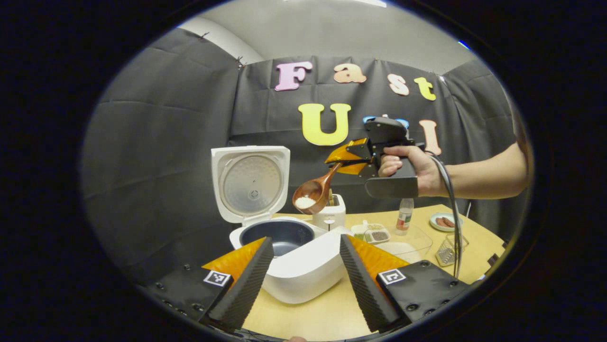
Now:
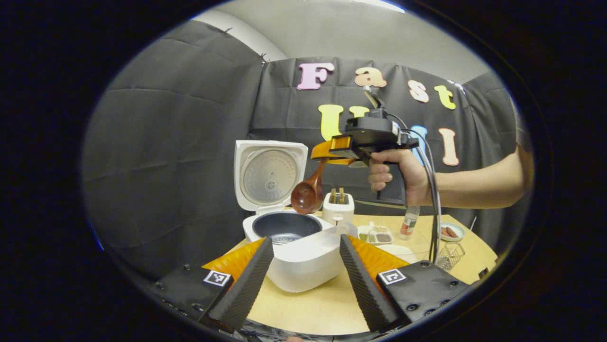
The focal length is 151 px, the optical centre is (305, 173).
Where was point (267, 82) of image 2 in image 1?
[244, 86]
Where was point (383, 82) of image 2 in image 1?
[362, 78]
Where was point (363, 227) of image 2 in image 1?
[357, 226]
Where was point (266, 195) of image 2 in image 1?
[251, 205]
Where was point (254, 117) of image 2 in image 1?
[233, 122]
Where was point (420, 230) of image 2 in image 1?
[417, 223]
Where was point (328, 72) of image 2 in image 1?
[306, 71]
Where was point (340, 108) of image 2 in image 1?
[321, 107]
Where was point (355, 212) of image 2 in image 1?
[347, 212]
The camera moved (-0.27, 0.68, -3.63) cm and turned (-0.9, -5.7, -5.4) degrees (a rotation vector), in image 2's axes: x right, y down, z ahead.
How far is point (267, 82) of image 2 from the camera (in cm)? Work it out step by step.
Same point in image 1: (244, 86)
Lens distortion: too large to triangulate
Depth ≈ 101.6 cm
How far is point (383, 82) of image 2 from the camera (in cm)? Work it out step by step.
Same point in image 1: (362, 78)
Lens distortion: too large to triangulate
Depth ≈ 84.5 cm
